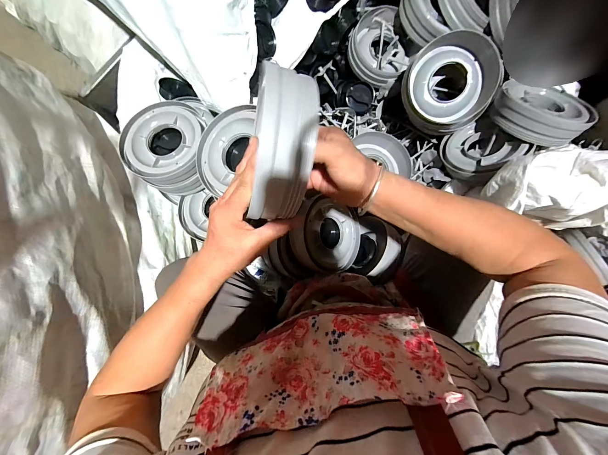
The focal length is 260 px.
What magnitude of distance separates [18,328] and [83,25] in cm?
86.9

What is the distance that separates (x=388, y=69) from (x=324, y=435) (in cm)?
68.8

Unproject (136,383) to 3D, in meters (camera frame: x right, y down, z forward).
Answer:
(-0.182, 0.170, 0.279)

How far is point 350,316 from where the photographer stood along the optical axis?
0.907ft

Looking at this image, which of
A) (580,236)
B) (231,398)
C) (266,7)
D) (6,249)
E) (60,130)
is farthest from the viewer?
(580,236)

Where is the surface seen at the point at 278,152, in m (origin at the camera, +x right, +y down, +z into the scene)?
(-0.021, -0.063, 0.215)

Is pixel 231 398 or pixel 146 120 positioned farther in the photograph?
pixel 146 120

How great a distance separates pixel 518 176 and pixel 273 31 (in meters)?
0.567

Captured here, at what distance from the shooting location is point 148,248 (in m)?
0.550

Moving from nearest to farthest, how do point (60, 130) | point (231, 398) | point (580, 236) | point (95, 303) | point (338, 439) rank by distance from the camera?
point (338, 439)
point (231, 398)
point (95, 303)
point (60, 130)
point (580, 236)

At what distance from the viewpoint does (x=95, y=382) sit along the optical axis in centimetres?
28.8

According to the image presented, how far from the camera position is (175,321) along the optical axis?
0.290 m

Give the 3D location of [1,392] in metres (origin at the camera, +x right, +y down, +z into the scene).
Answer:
(-0.318, 0.174, 0.268)

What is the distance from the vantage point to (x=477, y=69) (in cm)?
50.5

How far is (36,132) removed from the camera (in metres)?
0.410

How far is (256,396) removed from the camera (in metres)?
0.213

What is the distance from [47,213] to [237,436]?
0.398 meters

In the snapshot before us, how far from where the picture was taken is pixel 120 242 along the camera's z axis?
0.486 metres

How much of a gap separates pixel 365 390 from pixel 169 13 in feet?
2.121

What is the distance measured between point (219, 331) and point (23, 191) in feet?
1.097

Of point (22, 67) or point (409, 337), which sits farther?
point (22, 67)

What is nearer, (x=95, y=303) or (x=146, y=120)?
(x=95, y=303)

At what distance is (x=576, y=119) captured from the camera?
1.553 ft
